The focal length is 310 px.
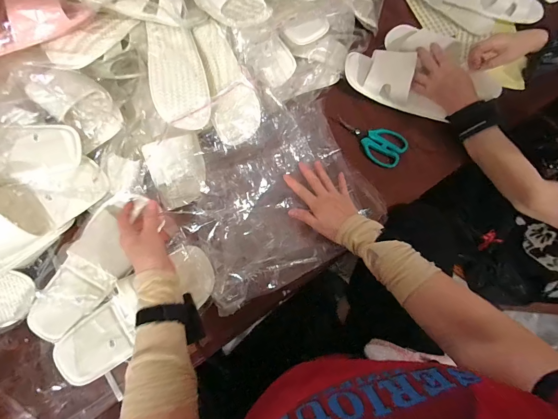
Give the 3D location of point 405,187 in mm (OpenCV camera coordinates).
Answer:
(261, -45, 634)

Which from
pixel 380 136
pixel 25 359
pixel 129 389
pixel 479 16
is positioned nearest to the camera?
pixel 129 389

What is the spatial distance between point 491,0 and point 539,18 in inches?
4.97

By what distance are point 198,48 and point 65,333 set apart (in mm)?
551

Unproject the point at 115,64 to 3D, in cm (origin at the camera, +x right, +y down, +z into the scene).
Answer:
(-30.4, -26.9, 57.0)

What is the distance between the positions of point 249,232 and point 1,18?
50.0 centimetres

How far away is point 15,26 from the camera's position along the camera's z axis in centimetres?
47.2

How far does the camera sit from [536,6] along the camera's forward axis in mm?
747

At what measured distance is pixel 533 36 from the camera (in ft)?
2.074

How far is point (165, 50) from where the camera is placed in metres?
0.543

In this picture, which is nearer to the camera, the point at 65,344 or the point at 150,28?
the point at 65,344

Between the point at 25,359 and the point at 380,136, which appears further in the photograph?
the point at 380,136

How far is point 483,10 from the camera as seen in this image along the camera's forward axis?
75.5 centimetres

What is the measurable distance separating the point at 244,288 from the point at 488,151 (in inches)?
21.31

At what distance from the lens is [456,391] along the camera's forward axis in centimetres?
26.1

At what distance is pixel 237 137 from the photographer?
579 mm

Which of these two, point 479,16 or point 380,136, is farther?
point 479,16

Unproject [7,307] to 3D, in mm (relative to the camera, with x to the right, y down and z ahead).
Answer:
(-441, 159, 500)

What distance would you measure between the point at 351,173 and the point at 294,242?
0.572 ft

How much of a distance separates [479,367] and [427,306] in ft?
0.279

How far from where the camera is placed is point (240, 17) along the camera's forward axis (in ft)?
1.662

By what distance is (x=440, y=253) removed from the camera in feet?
2.788

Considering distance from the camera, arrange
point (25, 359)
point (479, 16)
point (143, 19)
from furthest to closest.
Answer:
point (479, 16), point (143, 19), point (25, 359)
